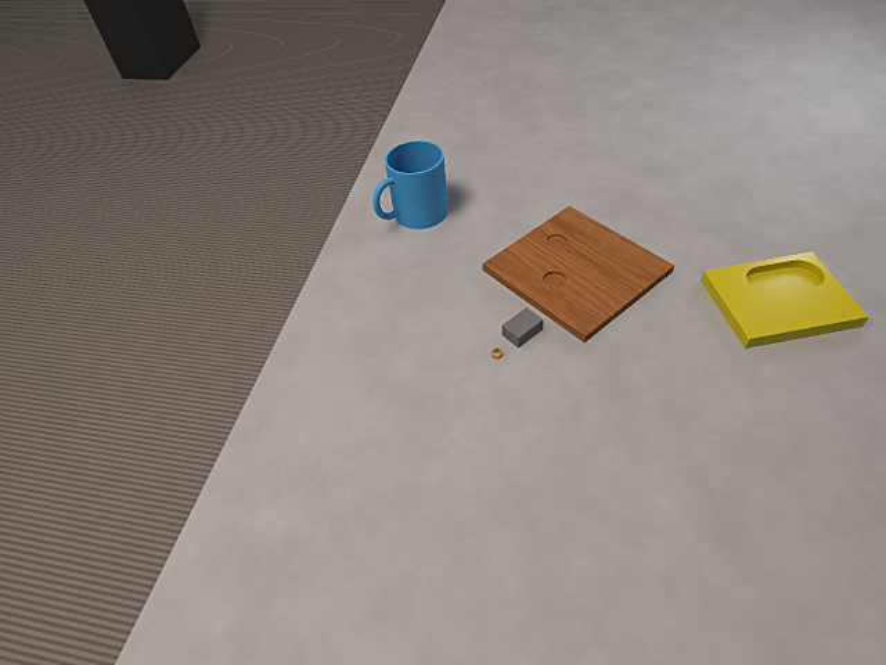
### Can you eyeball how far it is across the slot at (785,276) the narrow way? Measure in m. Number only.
0.048

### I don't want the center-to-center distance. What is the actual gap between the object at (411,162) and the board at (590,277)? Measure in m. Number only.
0.117

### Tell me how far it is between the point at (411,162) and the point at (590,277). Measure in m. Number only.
0.315

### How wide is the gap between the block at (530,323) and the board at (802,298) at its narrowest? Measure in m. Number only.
0.215

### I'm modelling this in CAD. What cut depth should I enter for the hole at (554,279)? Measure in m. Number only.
0.004

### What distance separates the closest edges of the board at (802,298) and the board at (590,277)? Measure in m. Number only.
0.035

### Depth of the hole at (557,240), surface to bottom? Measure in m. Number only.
0.003

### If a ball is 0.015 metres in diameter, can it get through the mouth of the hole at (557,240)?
yes

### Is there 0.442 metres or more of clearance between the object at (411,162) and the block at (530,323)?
no

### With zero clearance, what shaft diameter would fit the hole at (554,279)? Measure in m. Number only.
0.030

